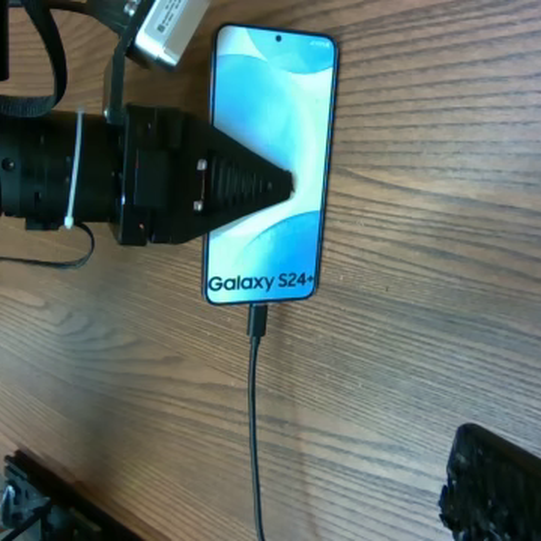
**Question:** How distant is the white strip located at (71, 223) from the gripper fingertips (inches)? Leave out the unit.
**Answer:** 7.0

